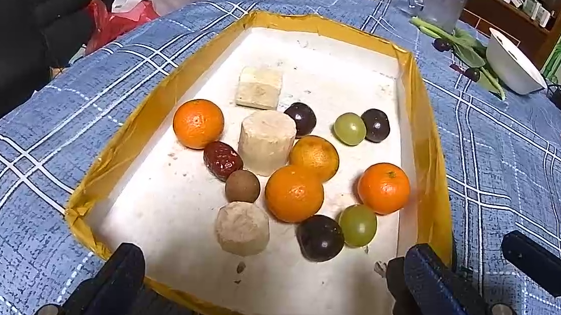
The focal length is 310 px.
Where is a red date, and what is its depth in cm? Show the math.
Position in the image: (223, 160)
Edge pixels: (208, 169), (234, 149)
Apparent size = √((234 - 208)² + (169 - 149)²) = 33 px
Real size ≈ 2.1 cm
Distance from the camera = focal length × real size / apparent size = 310 × 2.1 / 33 = 19.7 cm
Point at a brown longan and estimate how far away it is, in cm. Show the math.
Position in the image: (243, 186)
Edge pixels: (225, 185), (260, 187)
Apparent size = √((260 - 225)² + (187 - 185)²) = 35 px
Real size ≈ 2.1 cm
Distance from the camera = focal length × real size / apparent size = 310 × 2.1 / 35 = 18.6 cm
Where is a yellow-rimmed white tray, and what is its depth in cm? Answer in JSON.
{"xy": [126, 144], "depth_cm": 16.9}
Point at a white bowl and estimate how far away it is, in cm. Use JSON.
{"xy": [515, 66], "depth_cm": 37.0}
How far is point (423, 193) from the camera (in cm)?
18.3
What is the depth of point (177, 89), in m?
0.214
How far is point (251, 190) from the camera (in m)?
0.178
